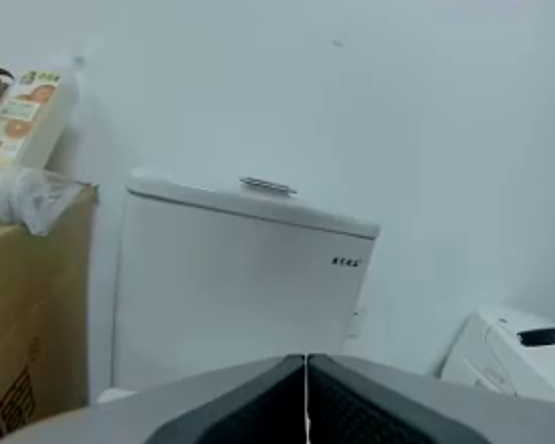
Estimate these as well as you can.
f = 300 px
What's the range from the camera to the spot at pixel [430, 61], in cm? Approximately 59.2 cm.
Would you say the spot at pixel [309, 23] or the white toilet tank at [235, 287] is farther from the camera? The spot at pixel [309, 23].
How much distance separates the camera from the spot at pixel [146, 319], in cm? Approximately 37.7 cm.
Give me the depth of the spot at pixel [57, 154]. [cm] Approximately 49.1 cm.
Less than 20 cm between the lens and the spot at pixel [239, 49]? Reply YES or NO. NO.
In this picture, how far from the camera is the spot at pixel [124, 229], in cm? Approximately 35.6 cm.
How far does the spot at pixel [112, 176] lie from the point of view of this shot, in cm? Approximately 51.8 cm.
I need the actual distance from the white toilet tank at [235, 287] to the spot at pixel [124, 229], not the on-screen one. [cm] Approximately 15.6 cm.
